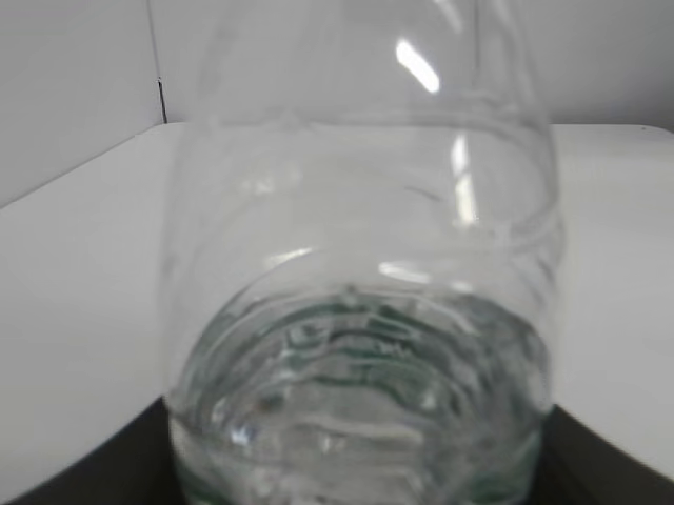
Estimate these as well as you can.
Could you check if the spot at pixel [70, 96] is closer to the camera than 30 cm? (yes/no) No
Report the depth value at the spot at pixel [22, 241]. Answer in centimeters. 35.1
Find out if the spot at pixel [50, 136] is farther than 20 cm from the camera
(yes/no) Yes
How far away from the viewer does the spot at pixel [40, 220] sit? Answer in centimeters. 38.6
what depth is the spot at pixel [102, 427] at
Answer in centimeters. 19.5
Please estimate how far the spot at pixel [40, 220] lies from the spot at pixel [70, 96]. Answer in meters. 0.173
